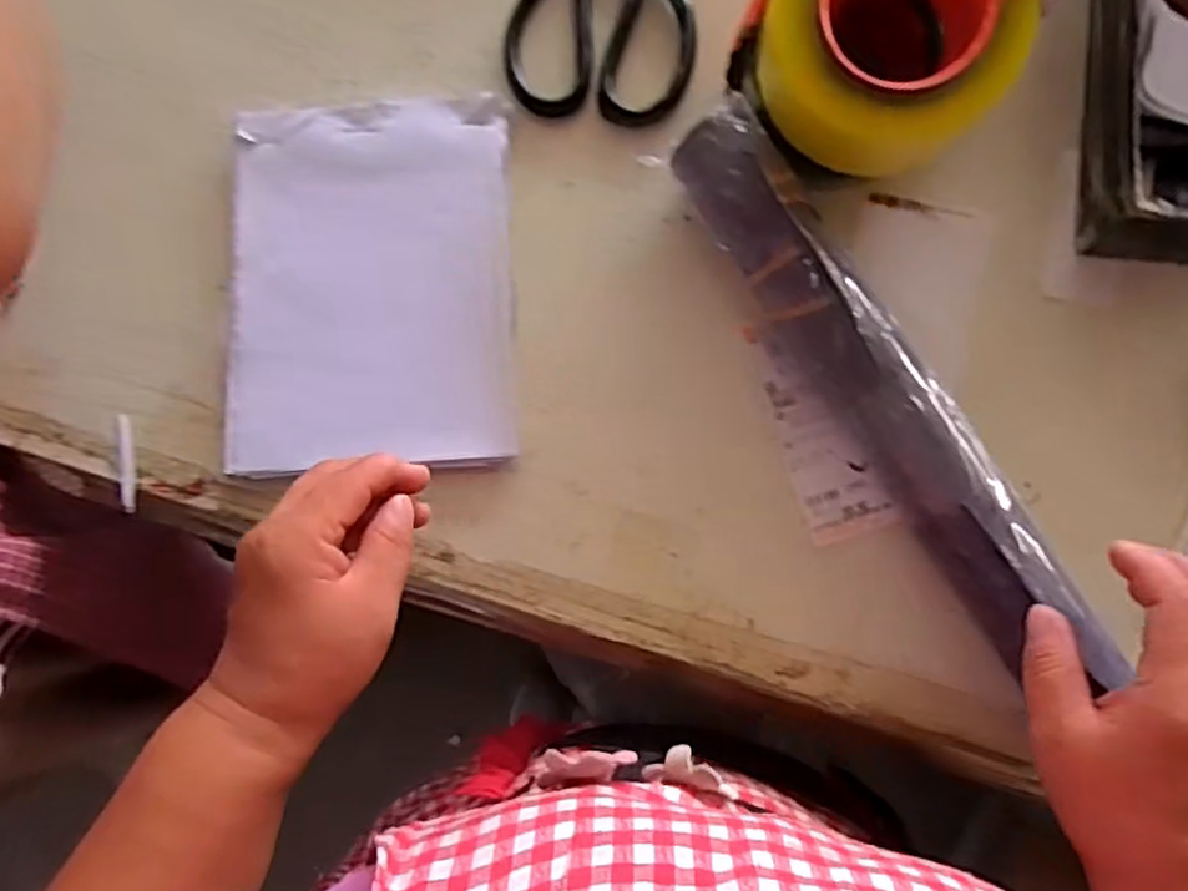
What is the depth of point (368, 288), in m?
0.46
